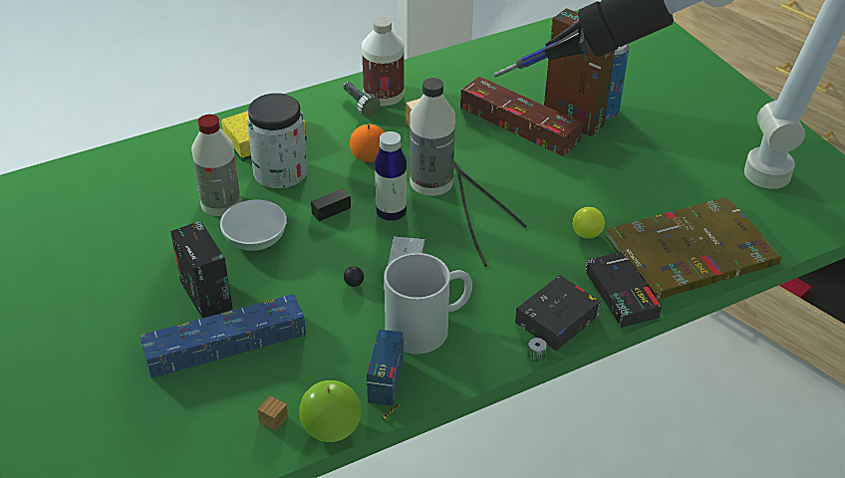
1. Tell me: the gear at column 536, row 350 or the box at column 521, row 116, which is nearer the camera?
The gear.
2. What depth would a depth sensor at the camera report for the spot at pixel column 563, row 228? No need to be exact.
About 1.7m.
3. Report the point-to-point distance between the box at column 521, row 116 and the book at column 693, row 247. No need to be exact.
About 0.4m.
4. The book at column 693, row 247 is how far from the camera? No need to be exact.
About 1.6m.
